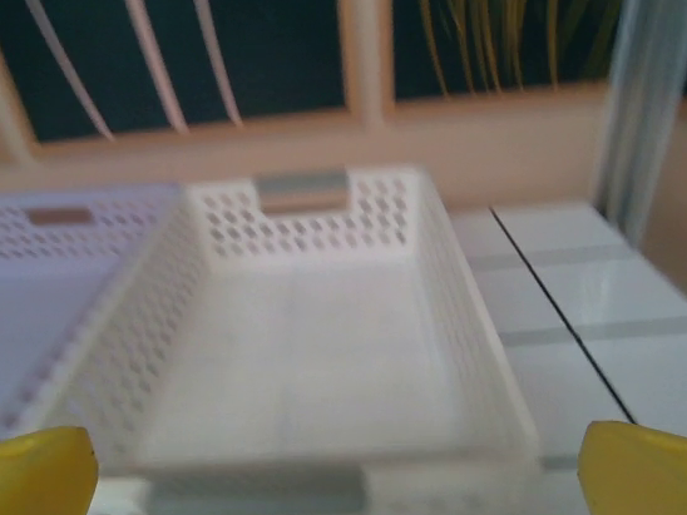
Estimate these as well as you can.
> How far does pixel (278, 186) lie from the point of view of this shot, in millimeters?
418
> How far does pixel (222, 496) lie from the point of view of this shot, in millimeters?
173
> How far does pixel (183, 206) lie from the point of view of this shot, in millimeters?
408
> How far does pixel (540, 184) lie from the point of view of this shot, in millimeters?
527
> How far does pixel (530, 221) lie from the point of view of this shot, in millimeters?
493
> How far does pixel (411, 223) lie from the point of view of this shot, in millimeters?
431
